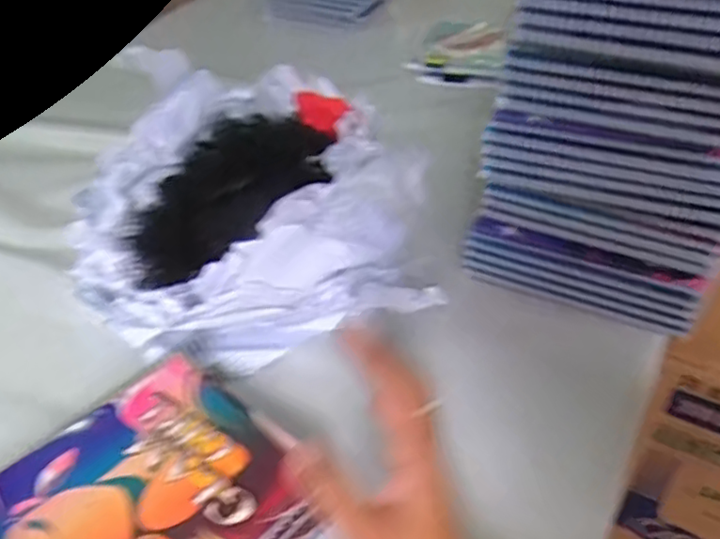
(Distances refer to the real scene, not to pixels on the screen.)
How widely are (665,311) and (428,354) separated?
0.199 meters

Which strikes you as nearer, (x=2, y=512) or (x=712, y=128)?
(x=2, y=512)

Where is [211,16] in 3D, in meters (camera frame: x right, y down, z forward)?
(-0.272, -0.462, 1.158)

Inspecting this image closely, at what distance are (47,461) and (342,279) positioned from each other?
0.232m

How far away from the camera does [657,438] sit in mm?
628

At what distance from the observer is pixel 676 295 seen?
20.18 inches

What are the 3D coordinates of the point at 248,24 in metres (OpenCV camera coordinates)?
(-0.203, -0.447, 1.160)

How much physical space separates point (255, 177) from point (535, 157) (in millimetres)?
229

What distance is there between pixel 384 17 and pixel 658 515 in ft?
2.969

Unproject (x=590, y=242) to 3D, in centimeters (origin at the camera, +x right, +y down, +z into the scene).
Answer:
(19.3, -2.2, 53.1)

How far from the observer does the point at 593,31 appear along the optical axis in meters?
0.422

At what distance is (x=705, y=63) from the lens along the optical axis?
0.402m

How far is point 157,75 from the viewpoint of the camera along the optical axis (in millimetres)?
624

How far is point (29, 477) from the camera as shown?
375mm

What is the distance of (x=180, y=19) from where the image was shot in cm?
116.3

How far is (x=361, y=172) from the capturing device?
20.64 inches

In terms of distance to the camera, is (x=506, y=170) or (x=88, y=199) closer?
(x=506, y=170)

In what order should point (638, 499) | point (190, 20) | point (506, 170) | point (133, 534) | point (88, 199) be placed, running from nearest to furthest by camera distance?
point (133, 534) → point (506, 170) → point (88, 199) → point (638, 499) → point (190, 20)

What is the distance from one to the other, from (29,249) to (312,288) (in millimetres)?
350

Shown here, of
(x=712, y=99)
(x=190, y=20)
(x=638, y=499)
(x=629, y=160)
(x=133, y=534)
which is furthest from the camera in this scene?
(x=190, y=20)

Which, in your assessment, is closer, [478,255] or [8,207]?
[478,255]

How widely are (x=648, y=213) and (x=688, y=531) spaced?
39.3 centimetres

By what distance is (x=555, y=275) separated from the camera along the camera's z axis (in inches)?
21.92
